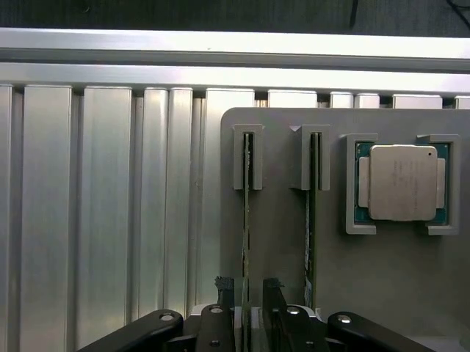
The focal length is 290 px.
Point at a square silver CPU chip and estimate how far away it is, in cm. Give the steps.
Pixel: (404, 174)
Endpoints: (401, 221), (403, 145)
Size in the image = sqrt((403 - 401)**2 + (221 - 145)**2) = 76 px
Actual size ~ 4.3 cm
Depth = focal length * actual size / size in the image = 290 * 4.3 / 76 = 16.4 cm
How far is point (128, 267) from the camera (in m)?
0.188
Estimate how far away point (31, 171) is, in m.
0.187
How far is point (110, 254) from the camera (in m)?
0.187
